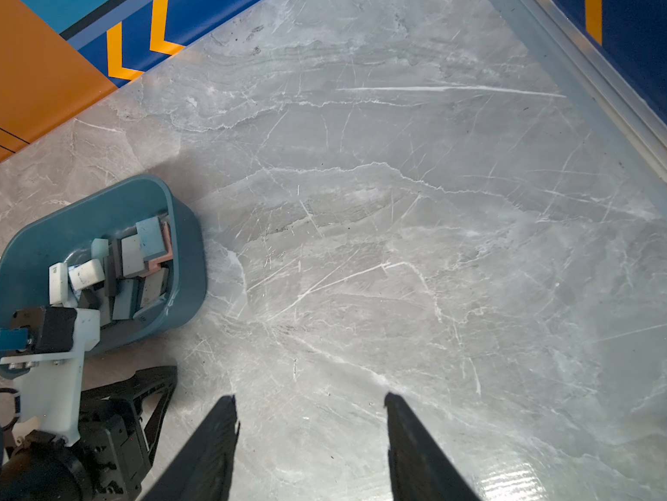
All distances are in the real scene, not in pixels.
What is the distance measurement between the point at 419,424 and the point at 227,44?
0.499 meters

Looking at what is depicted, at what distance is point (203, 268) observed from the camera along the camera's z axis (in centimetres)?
32.4

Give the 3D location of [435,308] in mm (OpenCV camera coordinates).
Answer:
(94, 50, 280)

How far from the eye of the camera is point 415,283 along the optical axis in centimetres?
28.8

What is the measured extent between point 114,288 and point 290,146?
0.263 m

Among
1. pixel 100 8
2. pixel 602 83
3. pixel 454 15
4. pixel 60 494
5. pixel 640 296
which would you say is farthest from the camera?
pixel 100 8

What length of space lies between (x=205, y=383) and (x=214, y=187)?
0.704ft

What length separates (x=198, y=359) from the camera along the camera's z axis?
1.021ft

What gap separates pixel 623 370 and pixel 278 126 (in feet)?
1.285

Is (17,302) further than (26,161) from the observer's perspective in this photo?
No

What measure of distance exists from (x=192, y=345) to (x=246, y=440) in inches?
4.30

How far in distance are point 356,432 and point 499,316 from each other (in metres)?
0.160

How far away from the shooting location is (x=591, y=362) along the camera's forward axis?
25.0 cm

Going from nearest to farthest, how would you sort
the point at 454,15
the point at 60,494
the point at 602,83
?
the point at 60,494 → the point at 602,83 → the point at 454,15

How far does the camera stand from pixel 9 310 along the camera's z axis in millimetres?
310

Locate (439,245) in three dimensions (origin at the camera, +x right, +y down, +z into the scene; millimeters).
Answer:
(101, -5, 292)

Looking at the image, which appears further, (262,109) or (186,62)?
(186,62)

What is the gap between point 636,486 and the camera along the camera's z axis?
0.228 meters

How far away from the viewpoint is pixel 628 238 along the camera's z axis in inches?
10.40

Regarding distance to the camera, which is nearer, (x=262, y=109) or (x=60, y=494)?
(x=60, y=494)

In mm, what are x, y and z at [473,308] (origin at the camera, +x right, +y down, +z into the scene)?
(125, 48, 273)

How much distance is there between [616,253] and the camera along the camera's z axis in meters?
0.263

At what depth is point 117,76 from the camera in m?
0.455
